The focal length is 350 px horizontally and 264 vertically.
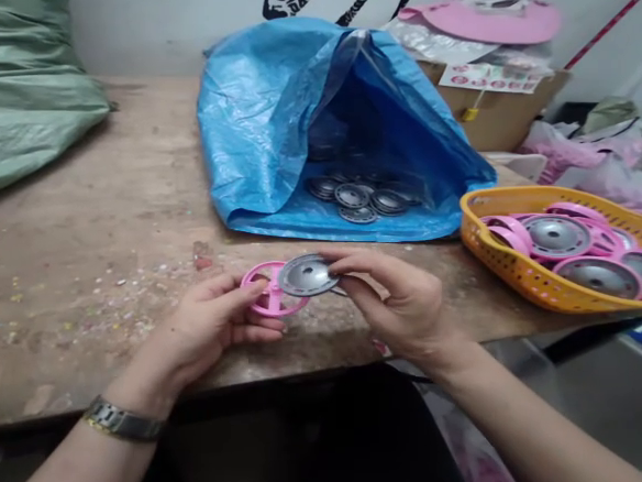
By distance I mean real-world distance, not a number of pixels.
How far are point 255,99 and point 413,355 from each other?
2.038ft

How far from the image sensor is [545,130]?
1240mm

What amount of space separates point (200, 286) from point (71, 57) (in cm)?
82.0

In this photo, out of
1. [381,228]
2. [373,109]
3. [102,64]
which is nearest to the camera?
[381,228]

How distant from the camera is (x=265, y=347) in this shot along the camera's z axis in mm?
354

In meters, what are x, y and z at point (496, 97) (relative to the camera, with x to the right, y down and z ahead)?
(0.524, -0.578, 1.081)

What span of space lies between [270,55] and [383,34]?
0.271m

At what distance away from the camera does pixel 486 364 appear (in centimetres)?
30.3

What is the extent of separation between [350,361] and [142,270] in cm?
25.5

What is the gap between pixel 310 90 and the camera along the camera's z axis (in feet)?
1.375

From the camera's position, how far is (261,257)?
1.475ft

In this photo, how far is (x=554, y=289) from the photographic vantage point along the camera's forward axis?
0.408 meters

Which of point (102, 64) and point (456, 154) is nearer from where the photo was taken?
point (456, 154)

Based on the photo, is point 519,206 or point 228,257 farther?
point 519,206

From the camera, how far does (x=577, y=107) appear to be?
202.2cm

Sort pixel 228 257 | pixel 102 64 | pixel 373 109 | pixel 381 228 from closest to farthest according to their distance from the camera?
pixel 228 257
pixel 381 228
pixel 373 109
pixel 102 64

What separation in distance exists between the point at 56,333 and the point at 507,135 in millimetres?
1380

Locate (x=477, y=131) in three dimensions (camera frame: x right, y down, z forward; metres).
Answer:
(0.499, -0.475, 1.171)

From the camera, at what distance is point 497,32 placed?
0.979m

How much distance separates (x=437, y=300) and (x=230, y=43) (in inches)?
32.04

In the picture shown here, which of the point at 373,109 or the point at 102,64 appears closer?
the point at 373,109

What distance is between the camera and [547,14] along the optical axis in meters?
1.047

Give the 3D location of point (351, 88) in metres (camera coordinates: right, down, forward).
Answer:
(0.064, -0.429, 0.704)
